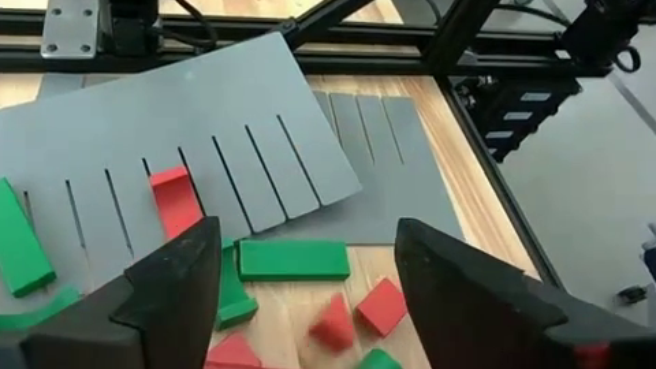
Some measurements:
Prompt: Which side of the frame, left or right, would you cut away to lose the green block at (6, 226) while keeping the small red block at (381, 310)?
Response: left

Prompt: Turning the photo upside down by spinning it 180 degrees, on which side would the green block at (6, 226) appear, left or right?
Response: right

